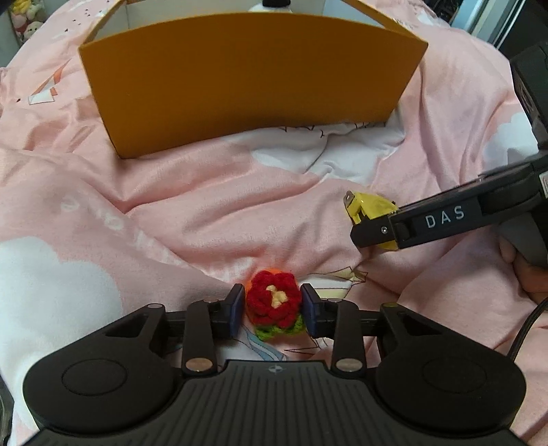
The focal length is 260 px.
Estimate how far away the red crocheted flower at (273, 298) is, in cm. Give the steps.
True size ≈ 3.0 cm
Endpoints: (271, 325), (275, 273)
Size in the image = sqrt((275 - 271)^2 + (325 - 273)^2) = 52 px
Distance = focal length * true size / size in the image = 260 * 3.0 / 52 = 15.0 cm
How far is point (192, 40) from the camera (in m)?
0.124
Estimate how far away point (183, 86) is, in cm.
15.5
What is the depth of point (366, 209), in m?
0.191
